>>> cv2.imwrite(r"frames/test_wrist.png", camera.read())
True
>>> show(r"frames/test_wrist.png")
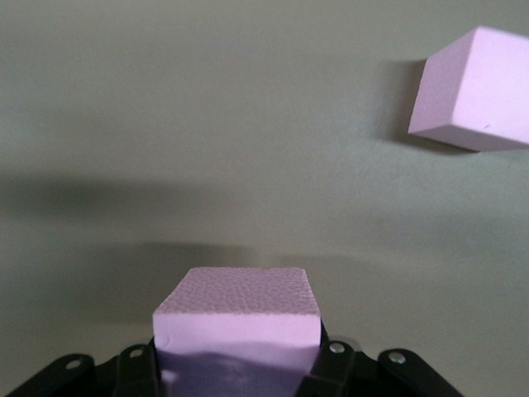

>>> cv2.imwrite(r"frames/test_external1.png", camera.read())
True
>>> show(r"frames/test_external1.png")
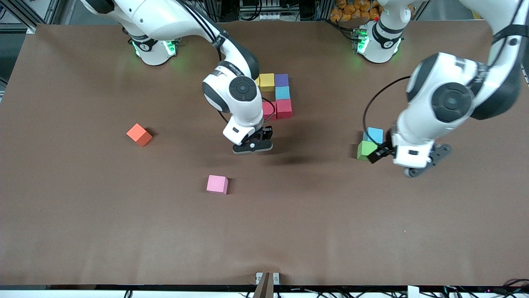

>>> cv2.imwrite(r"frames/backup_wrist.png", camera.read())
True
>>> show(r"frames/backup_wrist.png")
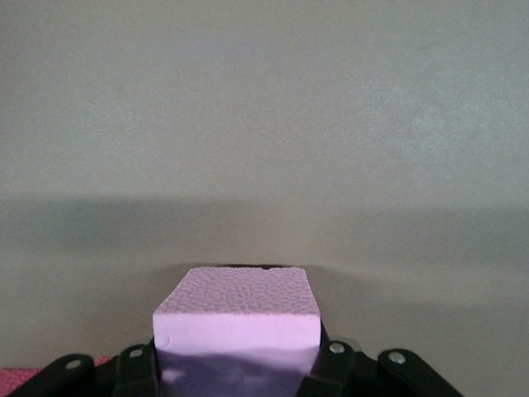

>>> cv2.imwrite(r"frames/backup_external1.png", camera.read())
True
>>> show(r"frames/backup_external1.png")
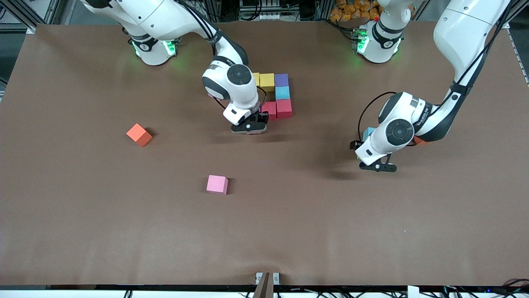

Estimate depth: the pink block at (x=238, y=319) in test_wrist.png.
117 millimetres.
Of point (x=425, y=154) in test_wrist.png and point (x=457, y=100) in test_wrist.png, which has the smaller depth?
Point (x=457, y=100) in test_wrist.png.
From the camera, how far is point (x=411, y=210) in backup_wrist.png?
180 millimetres.
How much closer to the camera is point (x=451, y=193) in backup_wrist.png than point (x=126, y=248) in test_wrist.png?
88 millimetres.
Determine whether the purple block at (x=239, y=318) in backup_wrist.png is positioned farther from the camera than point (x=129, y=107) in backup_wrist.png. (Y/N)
N.
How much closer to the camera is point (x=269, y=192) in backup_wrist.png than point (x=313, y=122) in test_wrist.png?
72 millimetres.
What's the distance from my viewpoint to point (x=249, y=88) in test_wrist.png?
252 millimetres.
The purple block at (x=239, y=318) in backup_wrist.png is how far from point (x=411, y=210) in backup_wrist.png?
118 millimetres.
